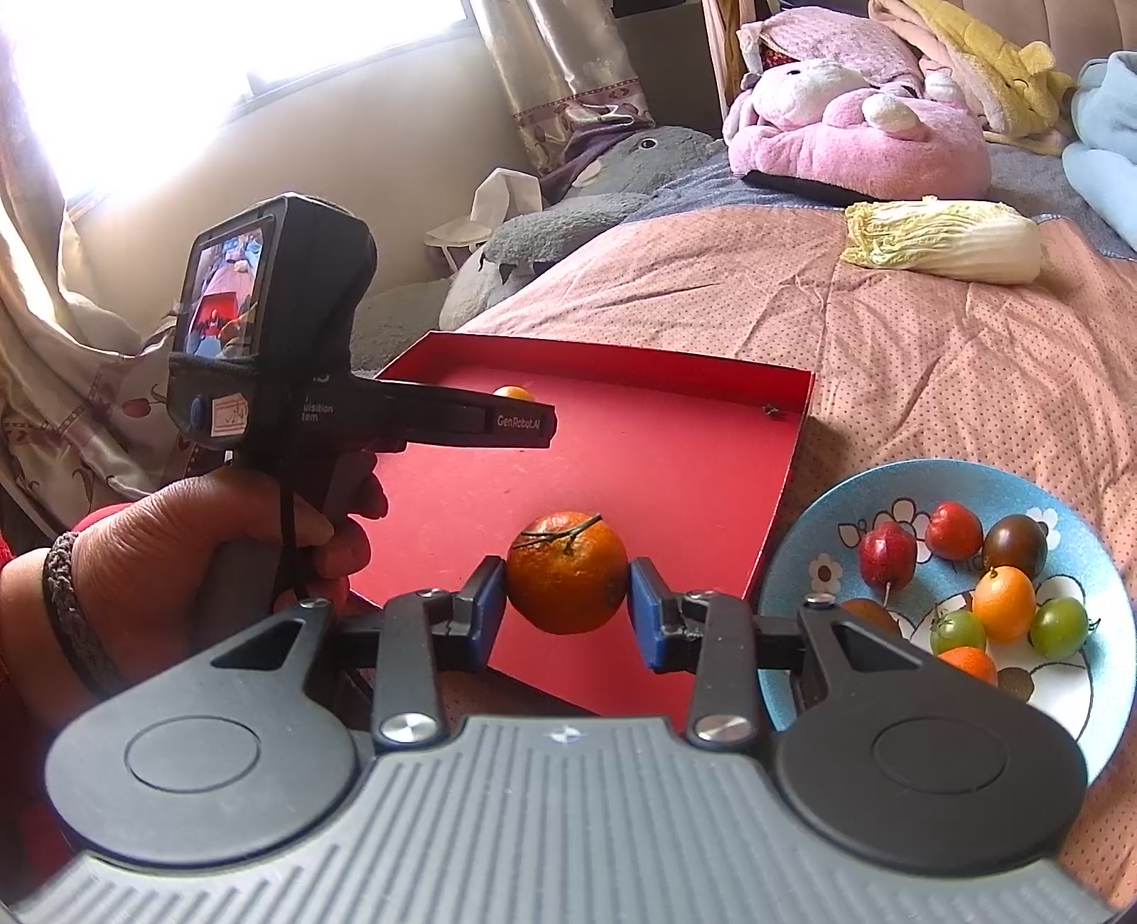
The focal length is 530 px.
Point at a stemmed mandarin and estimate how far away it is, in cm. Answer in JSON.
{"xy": [567, 573], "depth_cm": 12.5}
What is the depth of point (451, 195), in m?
1.381
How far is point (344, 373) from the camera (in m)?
0.152
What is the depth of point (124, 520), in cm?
13.3
